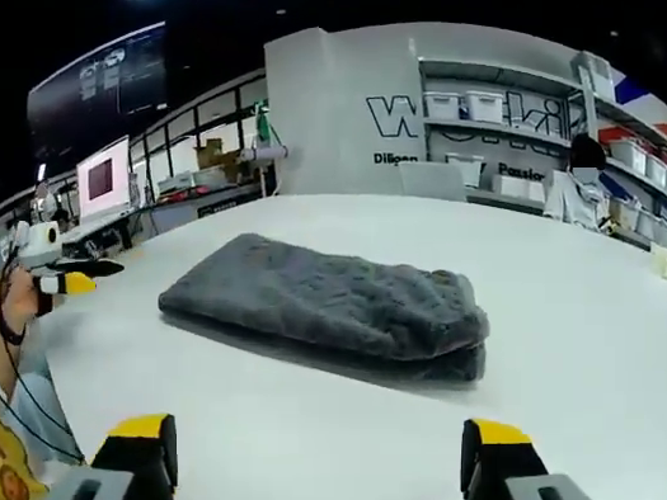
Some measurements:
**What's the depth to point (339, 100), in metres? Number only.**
2.670

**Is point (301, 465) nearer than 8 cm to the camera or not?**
no

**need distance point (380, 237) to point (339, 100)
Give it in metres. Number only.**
2.683

